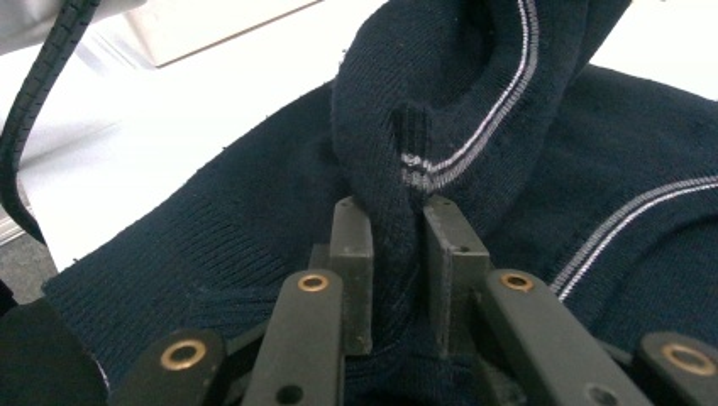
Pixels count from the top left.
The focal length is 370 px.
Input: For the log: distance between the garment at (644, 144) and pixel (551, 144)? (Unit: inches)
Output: 2.0
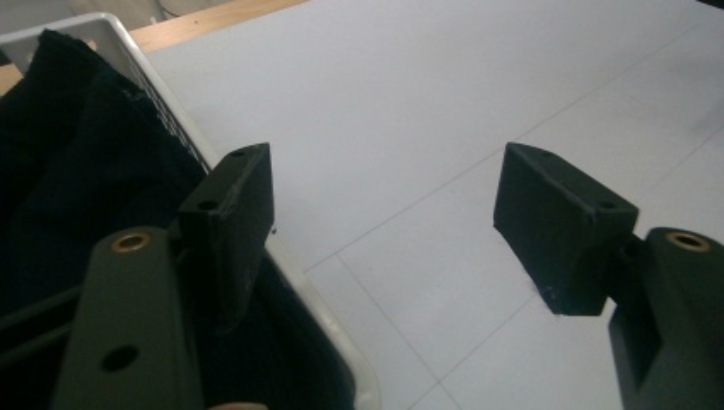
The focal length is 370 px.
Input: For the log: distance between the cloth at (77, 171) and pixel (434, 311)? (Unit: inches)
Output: 8.4
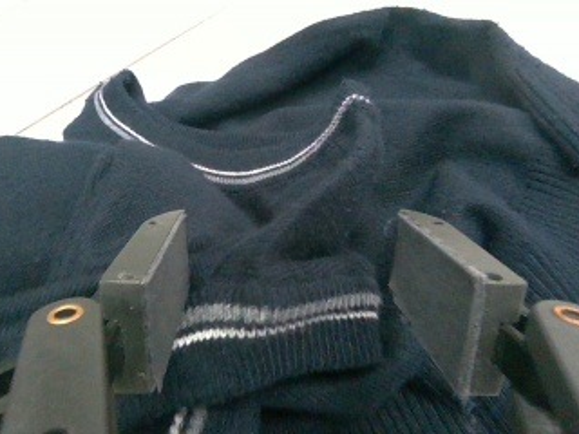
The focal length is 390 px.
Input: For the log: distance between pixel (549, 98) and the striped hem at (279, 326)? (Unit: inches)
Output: 7.8
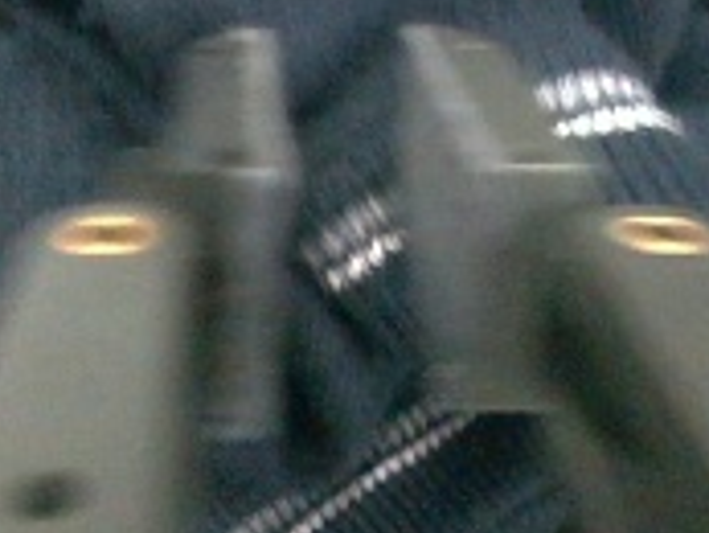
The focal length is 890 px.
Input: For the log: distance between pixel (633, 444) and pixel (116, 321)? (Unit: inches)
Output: 1.6
